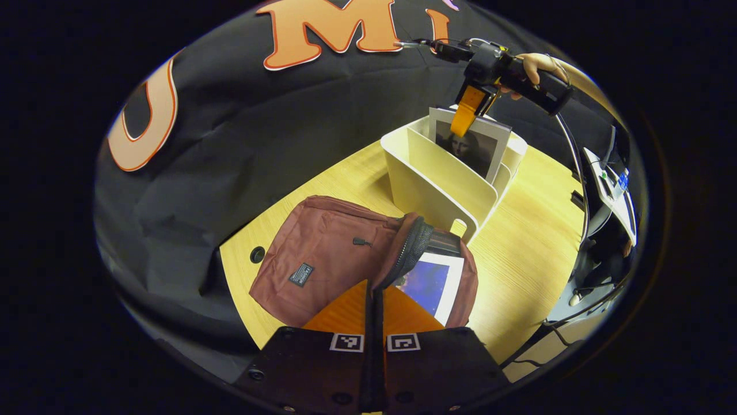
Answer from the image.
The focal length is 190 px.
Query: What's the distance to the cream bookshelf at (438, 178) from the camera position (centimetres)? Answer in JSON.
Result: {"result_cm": 39.3}
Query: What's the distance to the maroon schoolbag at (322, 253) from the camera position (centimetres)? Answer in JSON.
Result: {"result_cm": 33.7}
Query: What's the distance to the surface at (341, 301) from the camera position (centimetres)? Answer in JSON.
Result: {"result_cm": 10.7}
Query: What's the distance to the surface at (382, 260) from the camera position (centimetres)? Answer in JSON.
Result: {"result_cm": 32.8}
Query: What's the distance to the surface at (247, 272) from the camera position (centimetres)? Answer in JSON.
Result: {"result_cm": 40.2}
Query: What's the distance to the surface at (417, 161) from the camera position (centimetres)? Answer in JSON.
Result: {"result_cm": 41.3}
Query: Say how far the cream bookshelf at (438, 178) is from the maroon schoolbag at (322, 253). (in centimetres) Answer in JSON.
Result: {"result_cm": 31.0}
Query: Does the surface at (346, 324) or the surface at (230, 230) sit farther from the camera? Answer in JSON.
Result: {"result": "surface at (230, 230)"}
